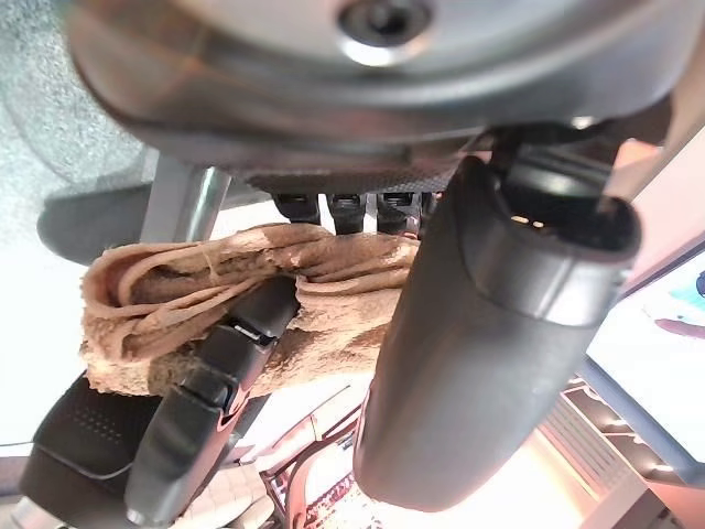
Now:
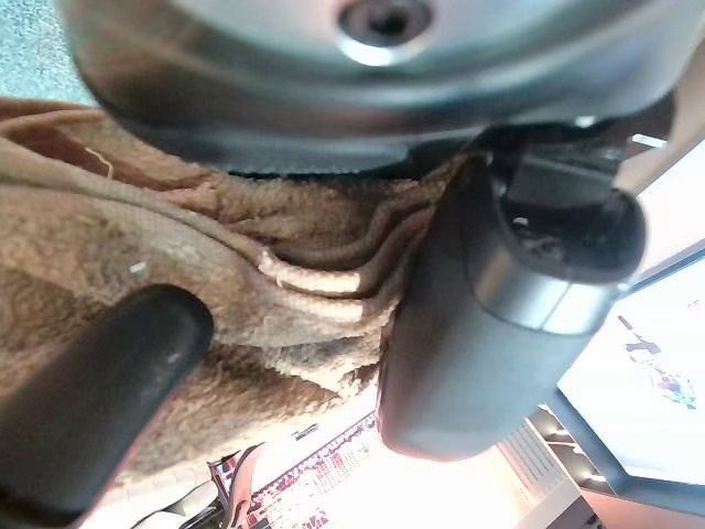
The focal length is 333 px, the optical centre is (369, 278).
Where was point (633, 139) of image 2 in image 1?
on the gripper
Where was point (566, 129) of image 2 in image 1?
on the gripper
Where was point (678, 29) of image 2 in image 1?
on the gripper
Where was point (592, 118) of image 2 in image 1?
on the gripper
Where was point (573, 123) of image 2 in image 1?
on the gripper
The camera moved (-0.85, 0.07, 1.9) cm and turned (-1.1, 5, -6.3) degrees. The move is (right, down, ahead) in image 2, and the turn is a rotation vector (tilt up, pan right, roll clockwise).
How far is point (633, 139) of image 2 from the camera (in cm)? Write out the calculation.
Same point in image 1: it moves with the camera, so can't triangulate
Depth by eye: about 5.3 cm
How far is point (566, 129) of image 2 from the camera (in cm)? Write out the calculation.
Same point in image 1: it moves with the camera, so can't triangulate
Depth by eye: about 5.3 cm
